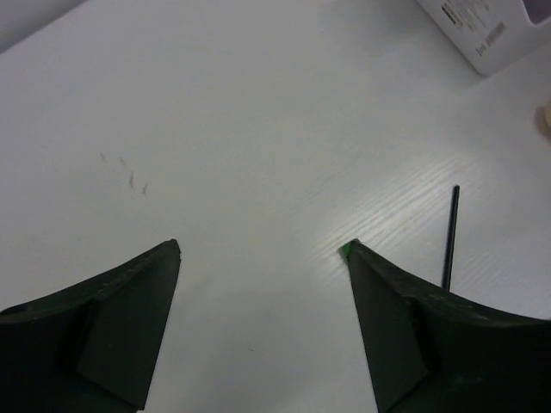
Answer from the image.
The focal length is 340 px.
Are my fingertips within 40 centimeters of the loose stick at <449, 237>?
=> Yep
